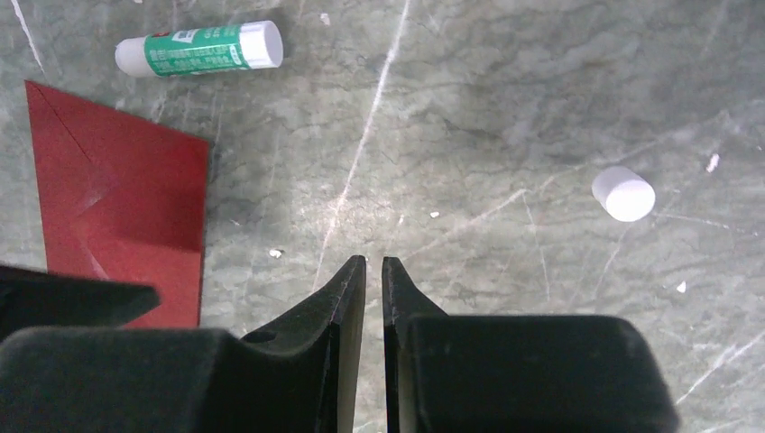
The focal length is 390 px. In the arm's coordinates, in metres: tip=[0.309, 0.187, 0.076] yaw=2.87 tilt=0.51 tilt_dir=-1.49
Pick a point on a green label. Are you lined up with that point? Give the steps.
Green label: pixel (198, 49)
Spot straight below the gripper: (403, 203)
Error right in the image ≈ -0.089 m
Error up in the image ≈ 0.077 m
Image right, in the arm's axes = (cos(yaw), sin(yaw)) = (cos(2.87), sin(2.87)) = (-0.963, 0.268)
Image up, in the arm's axes = (-sin(yaw), cos(yaw)) = (-0.268, -0.963)
Move = error right × image right + error up × image up = -0.089 × (-0.963, 0.268) + 0.077 × (-0.268, -0.963) = (0.065, -0.098) m
Goal = tip + move = (0.309, 0.187) + (0.065, -0.098) = (0.374, 0.089) m
Length of the move = √(0.065² + (-0.098)²) = 0.118 m
Lined up (within 0.02 m)? 0.118 ≥ 0.02, so no
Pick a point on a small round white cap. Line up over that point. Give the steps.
Small round white cap: pixel (623, 194)
Spot straight below the gripper: (403, 203)
Error right in the image ≈ 0.100 m
Error up in the image ≈ 0.017 m
Image right, in the arm's axes = (cos(yaw), sin(yaw)) = (cos(2.87), sin(2.87)) = (-0.963, 0.268)
Image up, in the arm's axes = (-sin(yaw), cos(yaw)) = (-0.268, -0.963)
Move = error right × image right + error up × image up = 0.100 × (-0.963, 0.268) + 0.017 × (-0.268, -0.963) = (-0.101, 0.010) m
Goal = tip + move = (0.309, 0.187) + (-0.101, 0.010) = (0.208, 0.197) m
Length of the move = √((-0.101)² + 0.010²) = 0.101 m
Lined up before moving (within 0.02 m)? 0.101 ≥ 0.02, so no
